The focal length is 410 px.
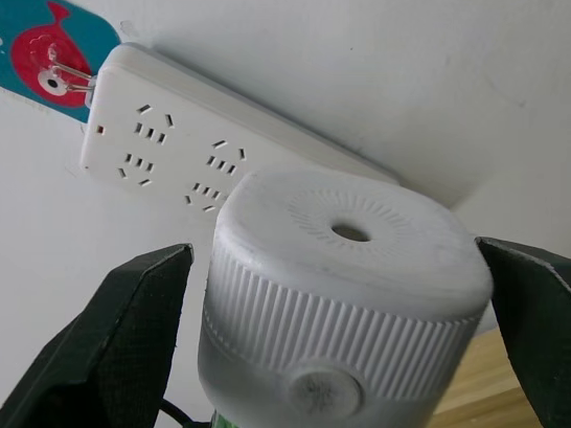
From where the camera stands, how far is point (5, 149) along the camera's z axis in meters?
0.289

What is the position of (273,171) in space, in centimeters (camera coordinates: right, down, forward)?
(-0.3, -1.1, 10.9)

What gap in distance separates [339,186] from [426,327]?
0.048 meters

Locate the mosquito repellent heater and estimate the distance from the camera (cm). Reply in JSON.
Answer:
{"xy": [343, 298], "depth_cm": 6.7}

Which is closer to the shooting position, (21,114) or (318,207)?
(318,207)

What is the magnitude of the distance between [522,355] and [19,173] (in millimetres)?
340

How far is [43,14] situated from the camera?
0.208 m

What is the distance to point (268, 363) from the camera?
0.074m

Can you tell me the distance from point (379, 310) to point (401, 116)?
188 mm

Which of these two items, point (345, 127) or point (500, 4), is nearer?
point (500, 4)

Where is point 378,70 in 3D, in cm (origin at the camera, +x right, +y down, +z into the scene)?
(5.0, -7.6, 21.5)

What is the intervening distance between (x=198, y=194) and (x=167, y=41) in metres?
0.089

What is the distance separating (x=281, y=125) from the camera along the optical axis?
220 millimetres

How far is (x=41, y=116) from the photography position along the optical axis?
262 mm

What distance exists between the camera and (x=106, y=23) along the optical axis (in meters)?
0.211

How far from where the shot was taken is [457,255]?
0.080 meters

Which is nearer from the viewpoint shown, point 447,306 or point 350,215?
point 447,306

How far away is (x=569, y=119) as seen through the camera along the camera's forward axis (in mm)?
220
